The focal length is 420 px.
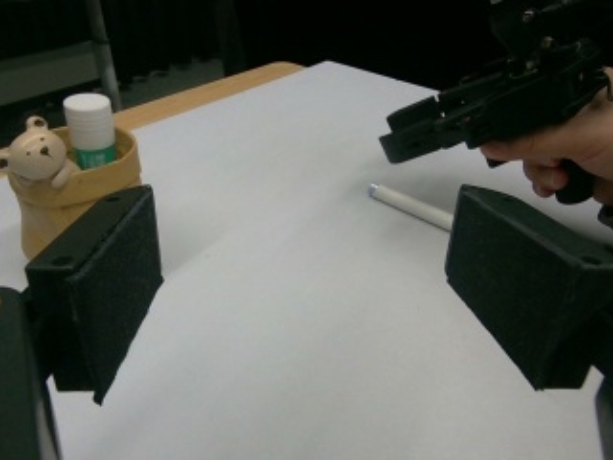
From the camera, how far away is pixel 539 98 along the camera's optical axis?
262 millimetres

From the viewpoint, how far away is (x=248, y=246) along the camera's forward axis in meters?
0.306

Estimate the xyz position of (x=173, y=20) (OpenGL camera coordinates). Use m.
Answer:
(-0.752, 1.183, -2.284)

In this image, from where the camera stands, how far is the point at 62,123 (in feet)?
6.147

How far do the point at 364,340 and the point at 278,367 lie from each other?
0.054 metres

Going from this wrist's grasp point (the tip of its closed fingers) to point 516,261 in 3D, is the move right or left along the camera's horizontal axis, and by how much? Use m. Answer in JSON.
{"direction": "right", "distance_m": 0.042}

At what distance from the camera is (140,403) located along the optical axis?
203mm

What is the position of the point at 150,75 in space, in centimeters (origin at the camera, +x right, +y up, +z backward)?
(-90.0, 88.8, -232.6)

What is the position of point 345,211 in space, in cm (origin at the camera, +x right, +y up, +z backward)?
(3.2, 1.5, -34.9)

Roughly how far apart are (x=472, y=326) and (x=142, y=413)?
194mm

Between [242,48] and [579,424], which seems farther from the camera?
[242,48]

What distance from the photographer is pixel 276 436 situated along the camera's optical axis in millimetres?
197

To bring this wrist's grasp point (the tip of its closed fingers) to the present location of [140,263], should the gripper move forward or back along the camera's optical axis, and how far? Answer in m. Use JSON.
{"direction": "back", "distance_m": 0.018}

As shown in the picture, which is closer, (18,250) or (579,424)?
(579,424)

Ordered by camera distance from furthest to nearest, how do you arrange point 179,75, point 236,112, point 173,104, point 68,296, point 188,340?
point 179,75, point 173,104, point 236,112, point 188,340, point 68,296

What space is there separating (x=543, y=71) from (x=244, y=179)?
23.8cm

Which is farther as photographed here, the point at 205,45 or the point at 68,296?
the point at 205,45

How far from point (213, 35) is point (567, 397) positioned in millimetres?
2762

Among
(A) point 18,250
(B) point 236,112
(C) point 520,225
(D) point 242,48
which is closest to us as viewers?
(C) point 520,225

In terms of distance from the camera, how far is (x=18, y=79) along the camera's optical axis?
147.7cm

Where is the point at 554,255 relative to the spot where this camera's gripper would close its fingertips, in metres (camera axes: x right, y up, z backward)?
(0.044, -0.003, 0.033)

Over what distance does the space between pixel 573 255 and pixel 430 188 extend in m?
0.319

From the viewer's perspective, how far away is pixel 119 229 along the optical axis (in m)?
0.084

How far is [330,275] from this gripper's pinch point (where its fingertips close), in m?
0.179

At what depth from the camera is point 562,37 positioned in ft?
0.835

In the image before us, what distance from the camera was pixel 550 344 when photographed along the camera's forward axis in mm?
81

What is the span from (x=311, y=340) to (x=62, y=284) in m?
0.189
